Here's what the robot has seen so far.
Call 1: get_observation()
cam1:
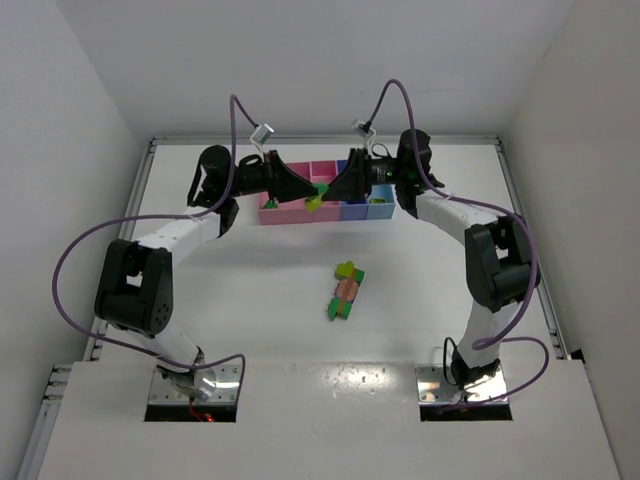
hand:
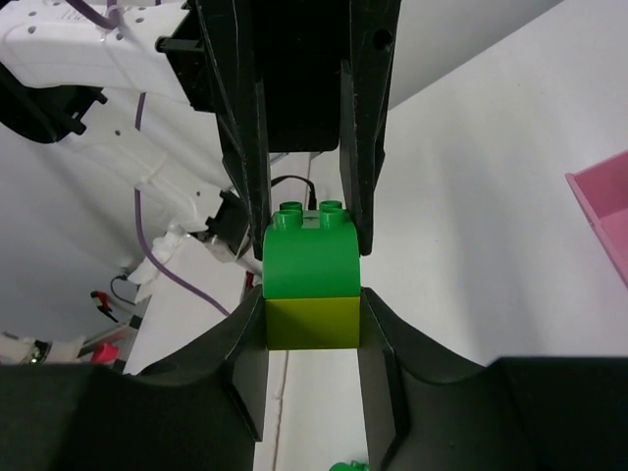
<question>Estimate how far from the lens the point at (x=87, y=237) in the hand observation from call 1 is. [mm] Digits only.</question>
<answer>1314</answer>
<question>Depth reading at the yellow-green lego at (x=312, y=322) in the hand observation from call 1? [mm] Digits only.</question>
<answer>129</answer>
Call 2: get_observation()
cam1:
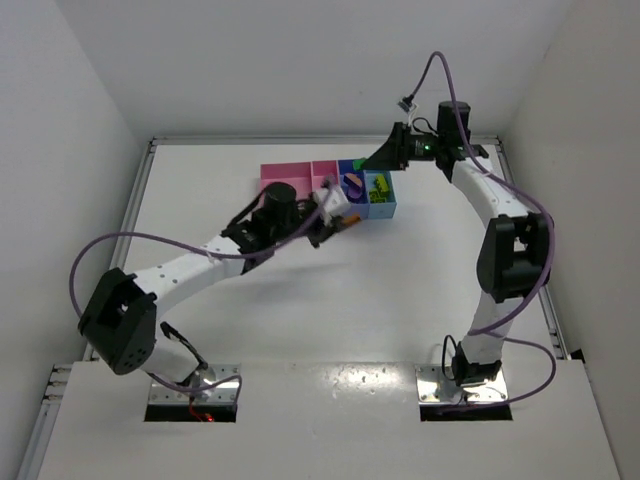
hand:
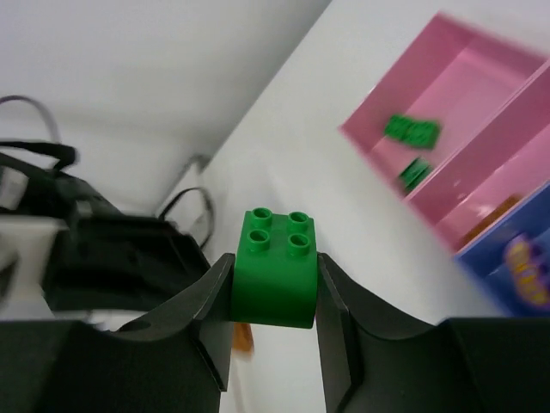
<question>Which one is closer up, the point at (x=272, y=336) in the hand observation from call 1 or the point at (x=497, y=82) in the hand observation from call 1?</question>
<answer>point at (x=272, y=336) in the hand observation from call 1</answer>
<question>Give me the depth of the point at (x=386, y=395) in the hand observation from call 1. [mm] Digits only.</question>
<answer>83</answer>
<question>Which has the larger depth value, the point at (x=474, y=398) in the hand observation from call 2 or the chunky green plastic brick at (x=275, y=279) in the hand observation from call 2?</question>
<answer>chunky green plastic brick at (x=275, y=279) in the hand observation from call 2</answer>
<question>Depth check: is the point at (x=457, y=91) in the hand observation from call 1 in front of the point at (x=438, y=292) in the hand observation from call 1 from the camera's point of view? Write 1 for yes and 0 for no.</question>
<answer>0</answer>
